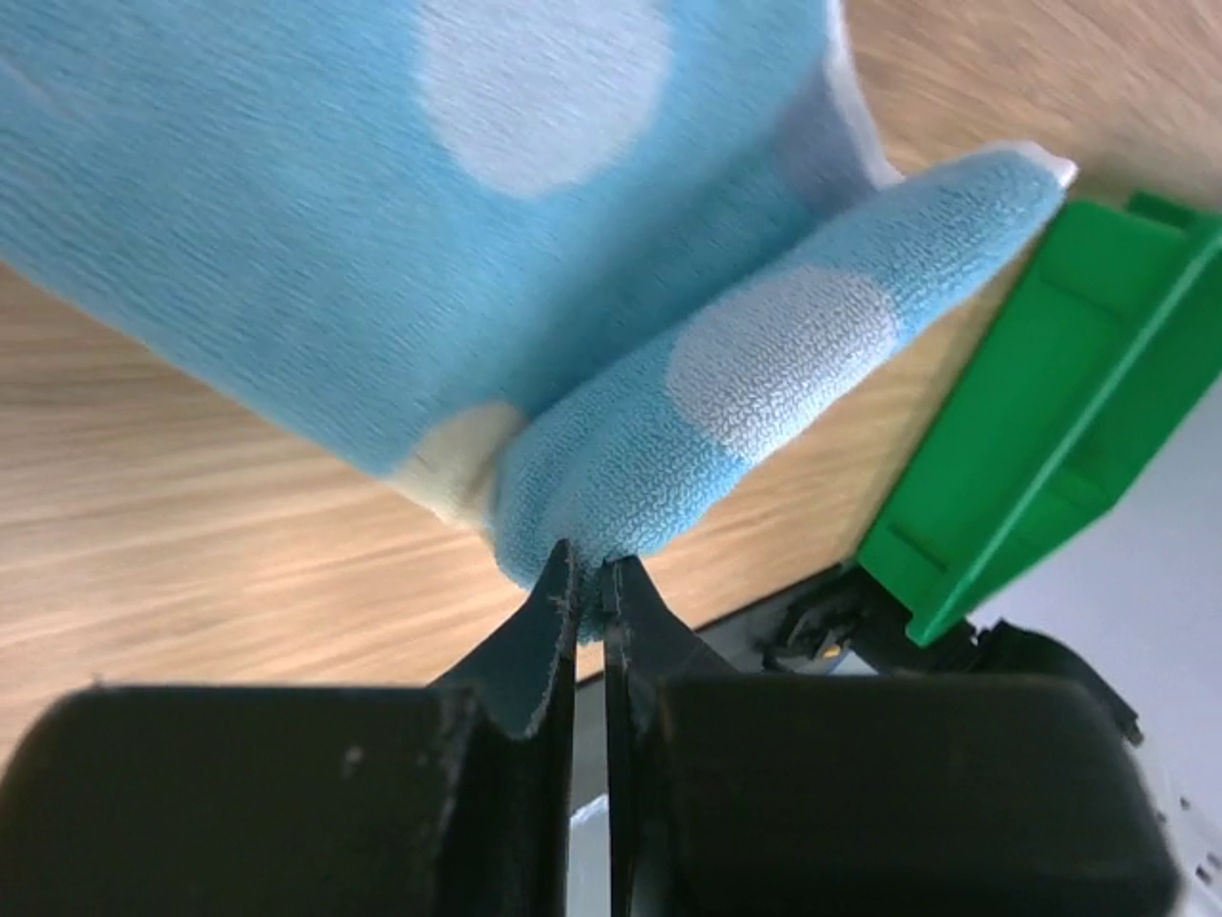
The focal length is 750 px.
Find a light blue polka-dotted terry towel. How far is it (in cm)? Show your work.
Location: (545, 256)
Opposite edges: (56, 291), (972, 291)
Apparent span = 972 − 56 = 916 px
Physical span ≈ 16.4 cm
Distance = focal length × physical span / apparent span = 750 × 16.4 / 916 = 13.4 cm
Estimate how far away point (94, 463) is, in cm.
12.6
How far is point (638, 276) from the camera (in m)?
0.160
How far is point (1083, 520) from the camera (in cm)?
58.7
